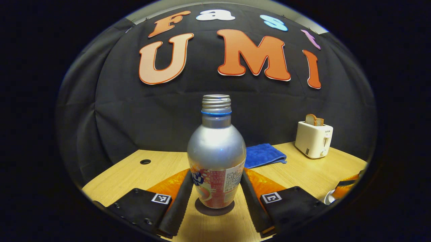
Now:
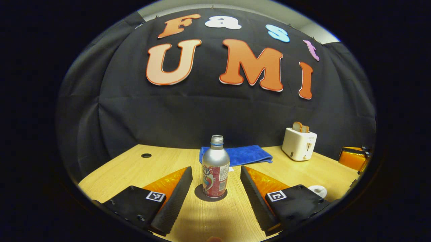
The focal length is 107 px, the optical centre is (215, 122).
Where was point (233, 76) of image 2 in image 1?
[233, 67]
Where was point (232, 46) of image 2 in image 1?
[228, 36]
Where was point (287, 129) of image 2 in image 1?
[299, 123]
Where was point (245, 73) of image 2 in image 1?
[246, 62]
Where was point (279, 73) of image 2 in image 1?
[284, 61]
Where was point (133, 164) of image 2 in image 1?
[131, 171]
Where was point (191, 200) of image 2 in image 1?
[191, 214]
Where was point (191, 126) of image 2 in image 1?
[192, 126]
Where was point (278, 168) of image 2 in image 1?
[293, 168]
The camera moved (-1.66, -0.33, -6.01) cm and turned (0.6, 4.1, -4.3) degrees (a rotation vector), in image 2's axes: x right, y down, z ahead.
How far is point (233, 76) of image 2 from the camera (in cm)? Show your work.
Match in image 1: (233, 67)
Lens distortion: too large to triangulate
Estimated depth ≈ 41.6 cm
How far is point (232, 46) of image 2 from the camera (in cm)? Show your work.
Match in image 1: (228, 36)
Lens distortion: too large to triangulate
Estimated depth ≈ 38.3 cm
